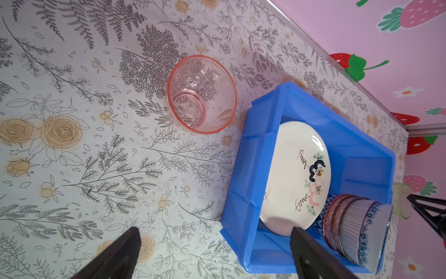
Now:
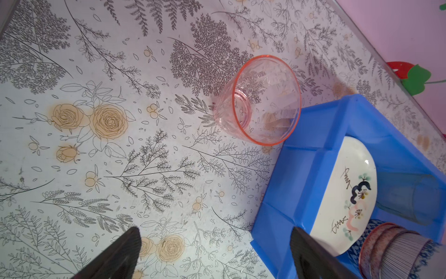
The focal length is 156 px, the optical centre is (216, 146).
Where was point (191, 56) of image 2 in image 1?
[141, 63]
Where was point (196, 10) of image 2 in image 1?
[141, 22]
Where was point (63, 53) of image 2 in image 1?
[6, 71]
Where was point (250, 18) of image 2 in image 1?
[194, 26]
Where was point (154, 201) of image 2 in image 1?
[117, 203]
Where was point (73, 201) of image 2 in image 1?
[30, 214]
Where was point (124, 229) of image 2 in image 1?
[89, 235]
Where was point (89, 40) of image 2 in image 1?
[33, 57]
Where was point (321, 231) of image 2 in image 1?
[285, 210]
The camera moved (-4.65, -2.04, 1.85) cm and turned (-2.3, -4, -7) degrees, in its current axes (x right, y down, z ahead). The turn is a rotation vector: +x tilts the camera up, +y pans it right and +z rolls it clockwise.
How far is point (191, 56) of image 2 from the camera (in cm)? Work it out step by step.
Same point in image 1: (141, 63)
Lens distortion: small, but non-square pixels can throw off triangulation
Depth ≈ 21.8 cm
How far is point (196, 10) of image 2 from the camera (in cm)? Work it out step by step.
Same point in image 1: (141, 22)
Lens distortion: small, but non-square pixels can throw off triangulation
Depth ≈ 21.5 cm
